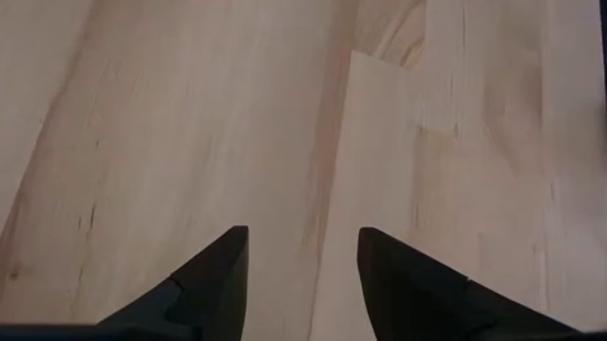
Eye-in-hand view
Depth to point (587, 130), please.
Answer:
293 millimetres.
What depth does the camera see point (28, 87) at?
Answer:
175 millimetres.
Could you estimate how far point (325, 234) is from the camera?
Answer:
208 millimetres.
Where along the depth axis is point (388, 148), counting from the camera?
Answer:
234 millimetres.
What's the range from the camera to point (97, 297)?
Answer:
165 millimetres.
